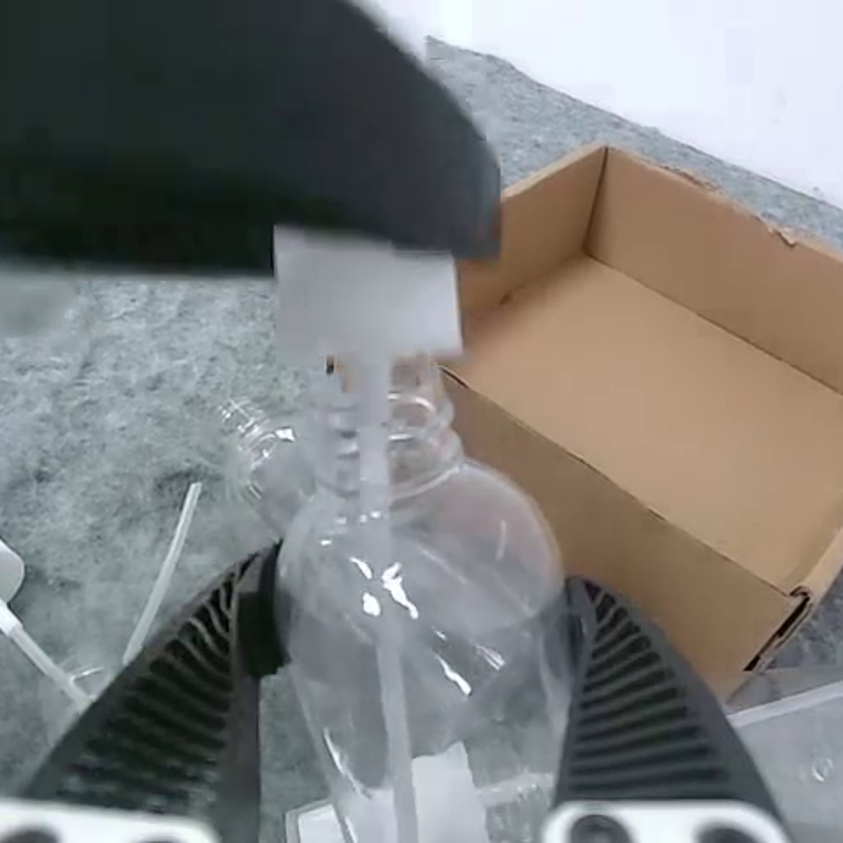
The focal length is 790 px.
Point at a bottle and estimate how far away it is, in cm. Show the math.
Location: (464, 592)
Edges: (277, 610), (561, 594)
Apparent size = √((561 - 277)² + (610 - 594)²) = 284 px
Real size ≈ 4.4 cm
Depth = focal length × real size / apparent size = 790 × 4.4 / 284 = 12.2 cm
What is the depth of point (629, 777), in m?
0.087
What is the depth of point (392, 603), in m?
0.117
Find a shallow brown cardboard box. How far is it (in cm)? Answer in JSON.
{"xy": [706, 390], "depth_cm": 35.7}
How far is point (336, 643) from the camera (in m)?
0.119
